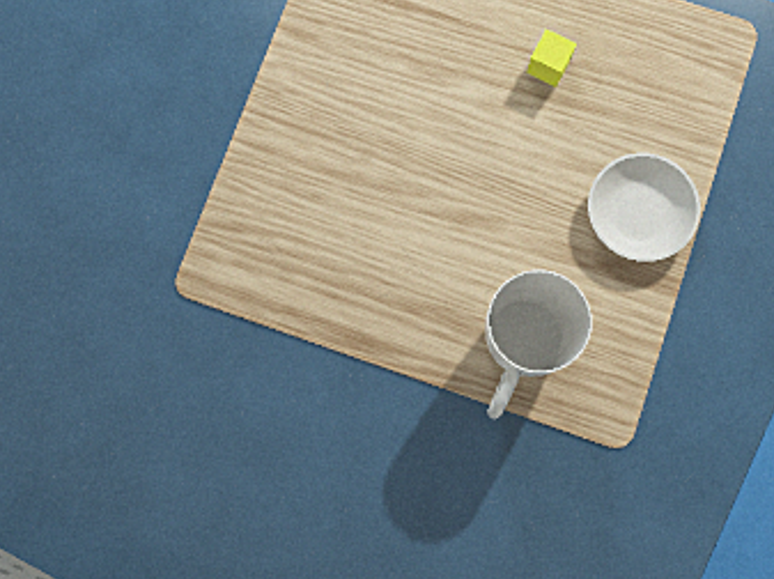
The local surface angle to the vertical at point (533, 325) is 90 degrees.
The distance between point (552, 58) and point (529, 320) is 242 millimetres.
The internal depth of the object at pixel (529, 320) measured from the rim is 99 millimetres.
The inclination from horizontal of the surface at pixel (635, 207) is 0 degrees.
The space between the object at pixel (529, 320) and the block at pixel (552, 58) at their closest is 206 millimetres.
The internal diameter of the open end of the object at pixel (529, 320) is 78 millimetres.
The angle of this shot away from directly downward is 11 degrees.
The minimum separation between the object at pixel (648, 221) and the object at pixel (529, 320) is 72 millimetres.
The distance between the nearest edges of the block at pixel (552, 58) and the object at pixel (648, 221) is 93 millimetres.
